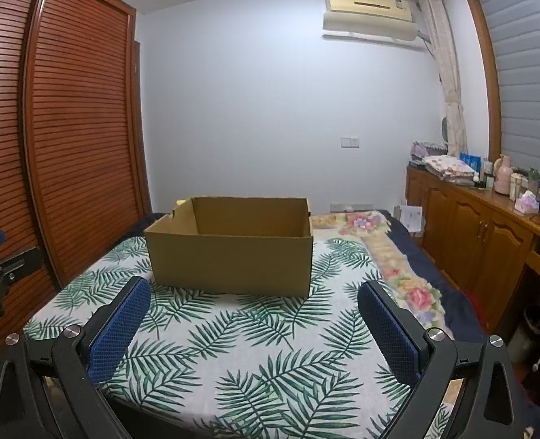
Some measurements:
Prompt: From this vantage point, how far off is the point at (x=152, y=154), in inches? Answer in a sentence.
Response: The estimated depth of the point at (x=152, y=154) from the camera is 89.5 in.

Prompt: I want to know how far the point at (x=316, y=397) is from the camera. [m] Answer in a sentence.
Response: The depth of the point at (x=316, y=397) is 0.244 m.

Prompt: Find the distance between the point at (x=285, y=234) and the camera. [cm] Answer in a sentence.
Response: The camera sees the point at (x=285, y=234) at a depth of 64.9 cm.

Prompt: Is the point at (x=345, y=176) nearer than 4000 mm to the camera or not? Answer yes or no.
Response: Yes

